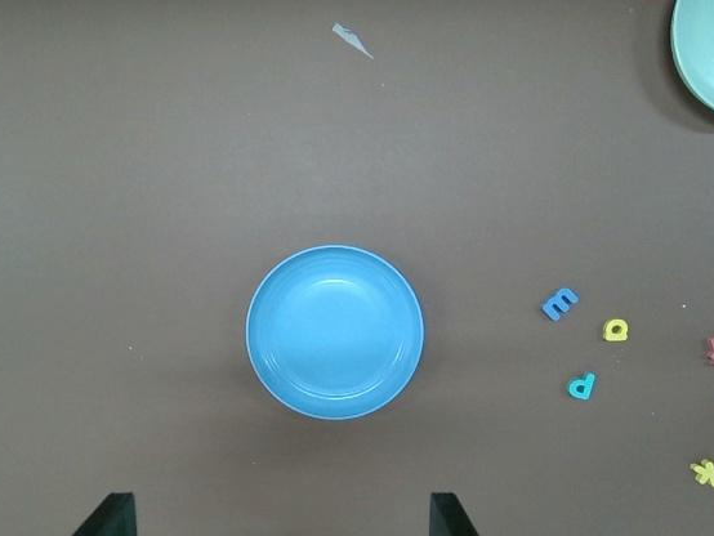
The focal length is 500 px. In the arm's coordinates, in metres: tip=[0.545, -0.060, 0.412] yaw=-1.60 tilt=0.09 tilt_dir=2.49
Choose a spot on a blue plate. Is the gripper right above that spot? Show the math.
Blue plate: at (333, 322)
Spot straight below the gripper: (325, 311)
Gap right in the image: about 0.008 m
Gap up in the image: about -0.013 m
Image right, in the arm's axes = (cos(yaw), sin(yaw)) = (cos(-1.60), sin(-1.60)) = (-0.029, -1.000)
Image up, in the arm's axes = (-sin(yaw), cos(yaw)) = (1.000, -0.029)
Move = gap right * image right + gap up * image up = 0.008 * (-0.029, -1.000) + (-0.013) * (1.000, -0.029) = (-0.013, -0.008) m
Target = tip + move = (0.545, -0.060) + (-0.013, -0.008) = (0.532, -0.068) m
Length of the move = sqrt((-0.013)^2 + (-0.008)^2) = 0.015 m
Lined up (within 0.02 m)? 0.015 < 0.02, so yes
